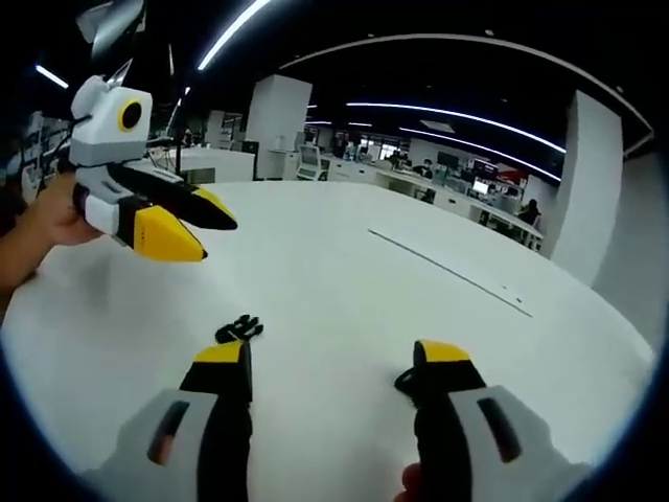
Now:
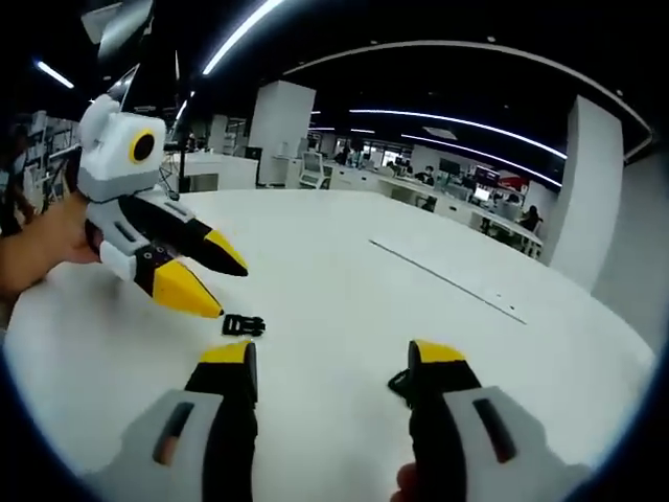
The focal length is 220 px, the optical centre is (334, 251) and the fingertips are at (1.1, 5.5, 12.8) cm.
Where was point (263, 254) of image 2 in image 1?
[260, 244]
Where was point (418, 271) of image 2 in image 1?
[422, 262]
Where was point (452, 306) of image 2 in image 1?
[459, 296]
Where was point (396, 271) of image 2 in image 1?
[398, 262]
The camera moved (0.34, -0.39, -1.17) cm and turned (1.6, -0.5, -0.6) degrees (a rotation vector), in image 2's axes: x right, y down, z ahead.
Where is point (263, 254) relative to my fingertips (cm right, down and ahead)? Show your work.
In image 1: (260, 244)
Lens distortion: small
With the camera's turn undone = (260, 244) rotated by (-1.6, 0.5, 0.6) degrees = (262, 249)
Parallax in y = 249 - 254 = -5 px, too small to triangulate
Estimated depth ~ 26.4 cm
Right of the camera ~ -8.7 cm
Down from the camera ~ 0.4 cm
Offset = (right, down, depth) - fingertips = (-8.7, 0.4, 26.4) - (1.1, 5.5, 12.8) = (-9.8, -5.1, 13.6) cm
Would the fingertips close on that exact spot? no
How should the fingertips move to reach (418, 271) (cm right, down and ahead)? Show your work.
In image 1: (422, 262)
Lens distortion: small
With the camera's turn undone = (422, 262) rotated by (-1.6, 0.5, 0.6) degrees = (424, 269)
Parallax in x = 424 - 418 = 6 px, too small to triangulate
Estimated depth ~ 29.4 cm
Right of the camera ~ 11.9 cm
Down from the camera ~ 2.8 cm
Offset = (right, down, depth) - fingertips = (11.9, 2.8, 29.4) - (1.1, 5.5, 12.8) = (10.8, -2.7, 16.6) cm
Would the fingertips close on that exact spot? no
